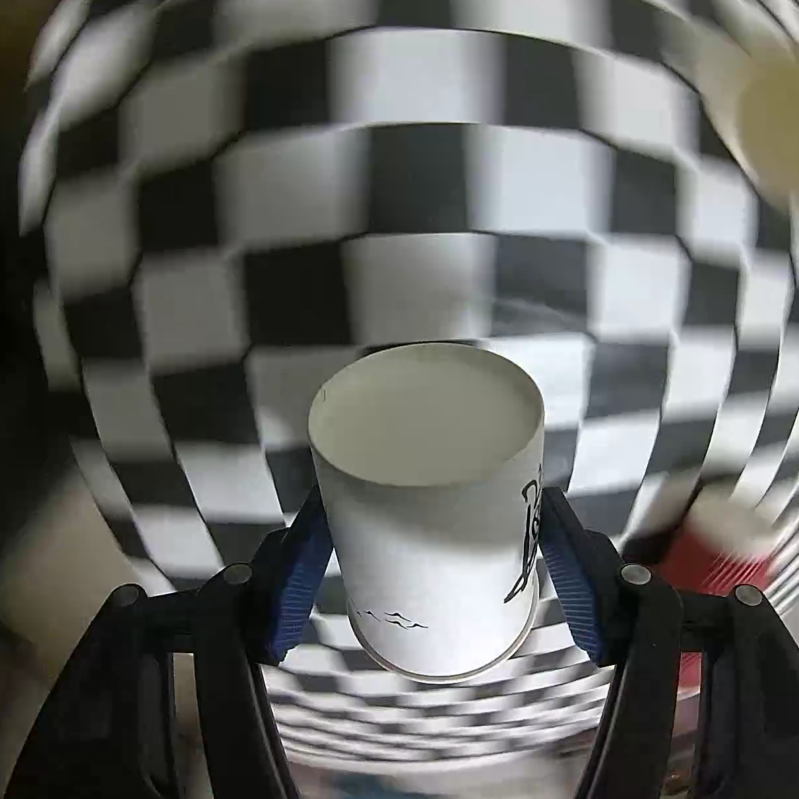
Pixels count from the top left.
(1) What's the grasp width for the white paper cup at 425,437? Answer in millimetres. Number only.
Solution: 49
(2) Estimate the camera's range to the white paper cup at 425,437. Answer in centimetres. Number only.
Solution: 8.2
